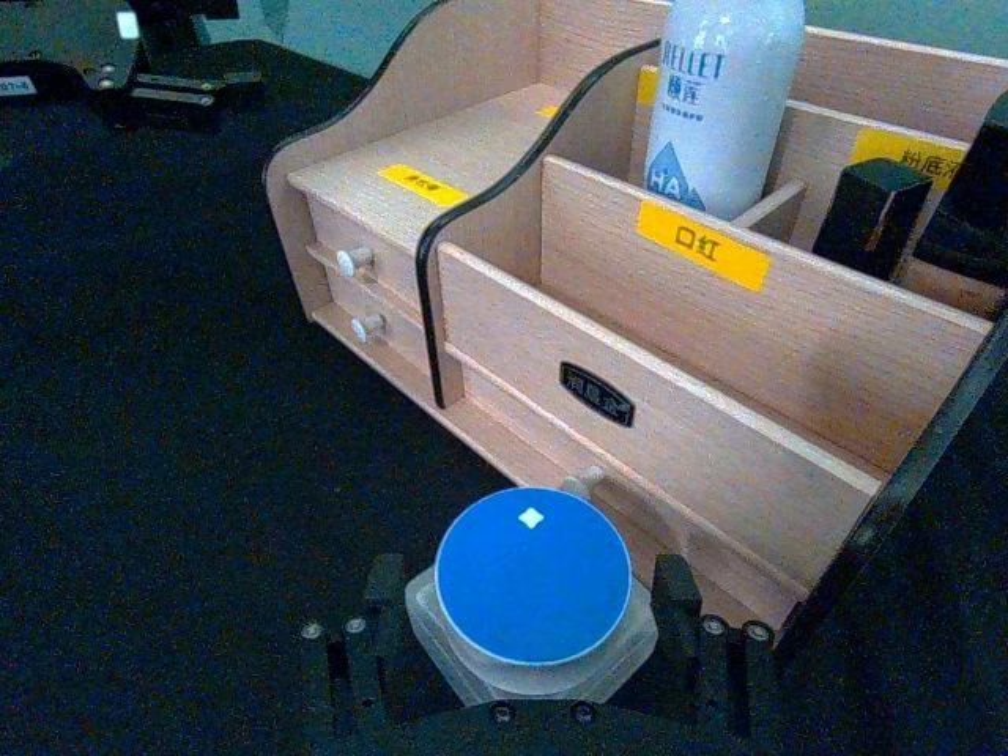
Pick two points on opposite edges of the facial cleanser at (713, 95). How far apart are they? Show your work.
True size: about 4.3 cm
Edge pixels: (657, 81), (782, 114)
Apparent size = sqrt((782 - 657)^2 + (114 - 81)^2) = 129 px
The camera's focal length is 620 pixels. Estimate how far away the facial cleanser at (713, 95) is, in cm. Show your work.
Depth = focal length * true size / apparent size = 620 * 4.3 / 129 = 20.7 cm
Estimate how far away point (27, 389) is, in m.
0.312
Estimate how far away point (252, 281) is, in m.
0.376
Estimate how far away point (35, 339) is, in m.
0.341
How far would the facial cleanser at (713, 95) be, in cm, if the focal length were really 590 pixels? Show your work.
Depth = focal length * true size / apparent size = 590 * 4.3 / 129 = 19.7 cm
